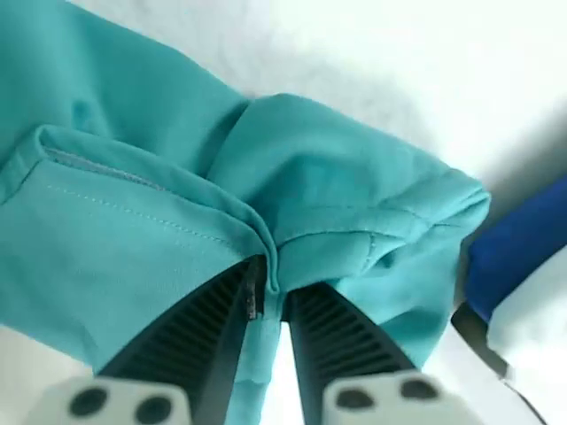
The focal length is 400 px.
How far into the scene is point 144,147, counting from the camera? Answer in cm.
In camera coordinates, point 144,147 has a depth of 14.0cm.
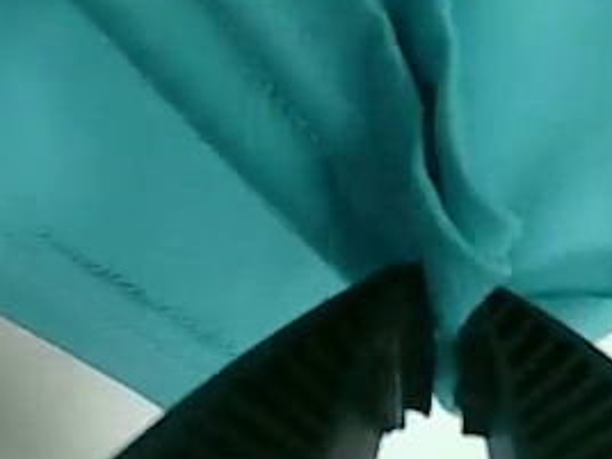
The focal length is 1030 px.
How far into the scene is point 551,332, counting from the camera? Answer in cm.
In camera coordinates, point 551,332 has a depth of 12.1cm.
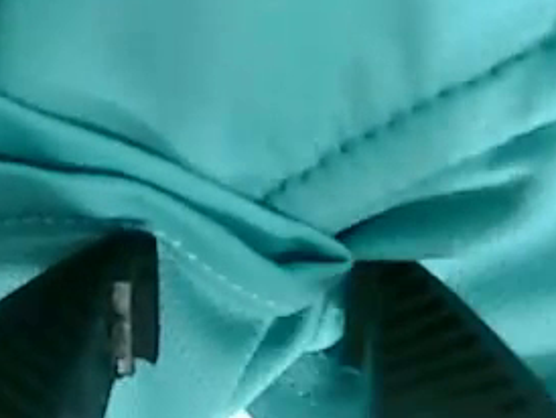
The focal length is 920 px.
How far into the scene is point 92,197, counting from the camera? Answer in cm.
In camera coordinates, point 92,197 has a depth of 12.6cm.
